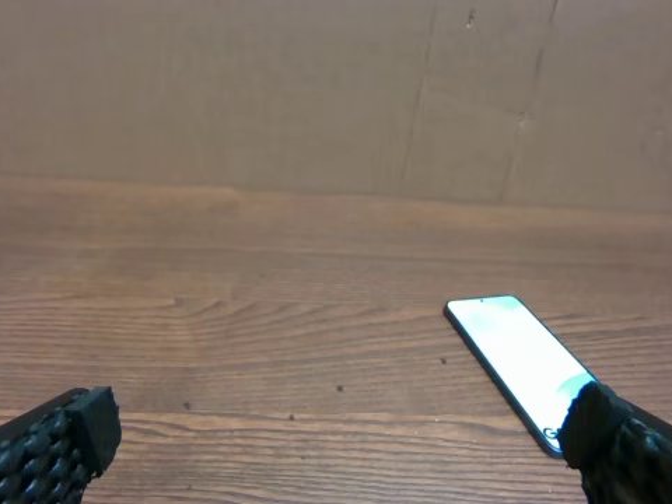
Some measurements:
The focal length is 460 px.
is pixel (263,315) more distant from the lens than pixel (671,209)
No.
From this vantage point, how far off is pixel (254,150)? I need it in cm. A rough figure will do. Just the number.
60
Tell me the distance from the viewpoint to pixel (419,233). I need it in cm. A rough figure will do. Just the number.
55
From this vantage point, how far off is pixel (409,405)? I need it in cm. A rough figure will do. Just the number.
31
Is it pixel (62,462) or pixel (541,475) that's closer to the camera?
pixel (62,462)
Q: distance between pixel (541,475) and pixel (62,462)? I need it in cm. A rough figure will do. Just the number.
28
